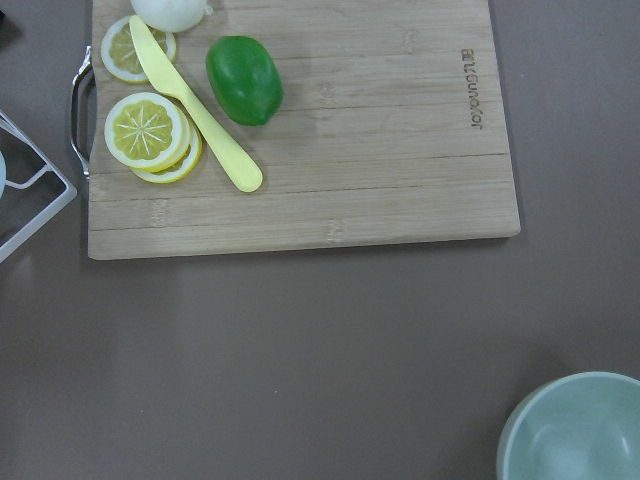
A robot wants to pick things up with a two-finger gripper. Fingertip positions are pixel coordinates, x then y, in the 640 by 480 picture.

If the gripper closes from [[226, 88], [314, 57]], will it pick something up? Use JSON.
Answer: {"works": false, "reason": "finger_hits_object"}

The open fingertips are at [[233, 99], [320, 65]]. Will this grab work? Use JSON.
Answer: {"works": false, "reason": "finger_hits_object"}

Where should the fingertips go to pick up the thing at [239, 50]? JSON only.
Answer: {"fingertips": [[202, 103], [292, 73]]}

